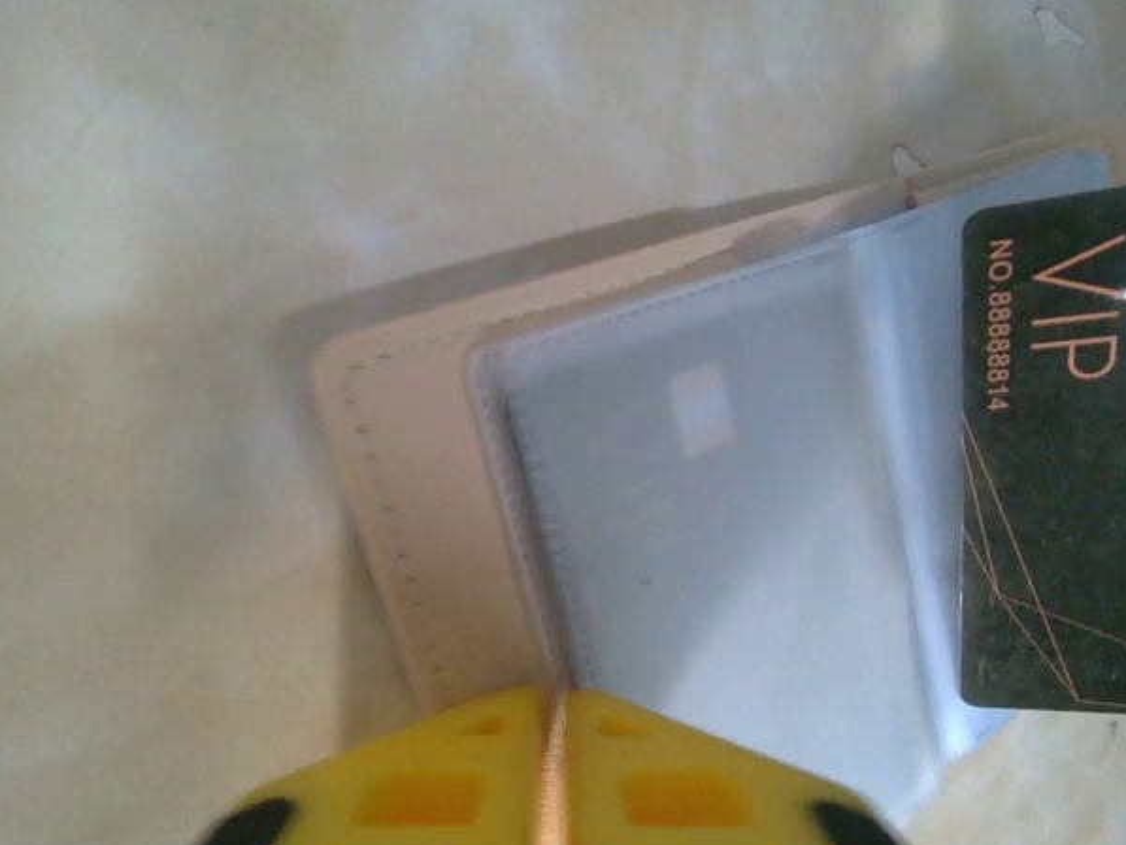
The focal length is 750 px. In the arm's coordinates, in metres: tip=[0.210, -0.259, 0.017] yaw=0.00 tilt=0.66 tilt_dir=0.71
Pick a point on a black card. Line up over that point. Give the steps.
Black card: at (1060, 289)
Where the gripper would land: (532, 713)
Offset right in the image ≈ 0.068 m
Offset up in the image ≈ 0.057 m
Image right, in the arm's axes = (cos(yaw), sin(yaw)) = (cos(0.00), sin(0.00)) = (1.000, 0.000)
Image up, in the arm's axes = (-sin(yaw), cos(yaw)) = (0.000, 1.000)
Move = offset right × image right + offset up × image up = 0.068 × (1.000, 0.000) + 0.057 × (0.000, 1.000) = (0.068, 0.057) m
Target = tip + move = (0.210, -0.259) + (0.068, 0.057) = (0.278, -0.202) m
Distance to move = √(0.068² + 0.057²) = 0.089 m
Lined up before the move (within 0.02 m)? 0.089 ≥ 0.02, so no
